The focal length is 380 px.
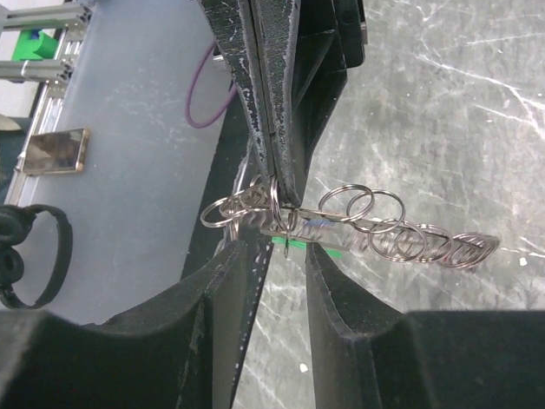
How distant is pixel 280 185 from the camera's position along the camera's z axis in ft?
0.467

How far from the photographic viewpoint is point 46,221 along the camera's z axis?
2.133 ft

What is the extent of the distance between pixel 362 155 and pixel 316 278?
0.345m

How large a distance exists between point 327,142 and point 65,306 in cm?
47.5

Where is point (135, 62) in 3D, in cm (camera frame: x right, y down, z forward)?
(-23.0, -23.9, 64.2)

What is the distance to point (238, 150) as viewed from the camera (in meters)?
0.502

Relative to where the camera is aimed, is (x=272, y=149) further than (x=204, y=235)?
No

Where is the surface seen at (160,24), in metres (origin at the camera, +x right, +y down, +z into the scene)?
(-0.186, -0.300, 0.633)

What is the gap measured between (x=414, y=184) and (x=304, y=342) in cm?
20.9

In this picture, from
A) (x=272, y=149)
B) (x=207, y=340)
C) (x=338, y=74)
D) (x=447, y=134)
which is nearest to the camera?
(x=207, y=340)

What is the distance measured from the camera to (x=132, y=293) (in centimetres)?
53.7

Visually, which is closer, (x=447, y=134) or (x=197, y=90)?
(x=447, y=134)

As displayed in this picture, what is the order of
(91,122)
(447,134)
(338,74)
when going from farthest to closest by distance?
(91,122) → (447,134) → (338,74)

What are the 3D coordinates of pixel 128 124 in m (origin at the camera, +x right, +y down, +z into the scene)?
(-0.233, -0.129, 0.617)

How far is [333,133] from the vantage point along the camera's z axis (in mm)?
450

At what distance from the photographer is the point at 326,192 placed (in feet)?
1.437

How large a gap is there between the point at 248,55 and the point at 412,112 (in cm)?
32.3

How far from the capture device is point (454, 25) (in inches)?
16.10

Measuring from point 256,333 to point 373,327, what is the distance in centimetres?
42.8

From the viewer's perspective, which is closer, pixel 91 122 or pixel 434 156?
pixel 434 156

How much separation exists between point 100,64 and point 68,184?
224mm

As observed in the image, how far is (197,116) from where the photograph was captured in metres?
0.551

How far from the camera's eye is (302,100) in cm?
16.2
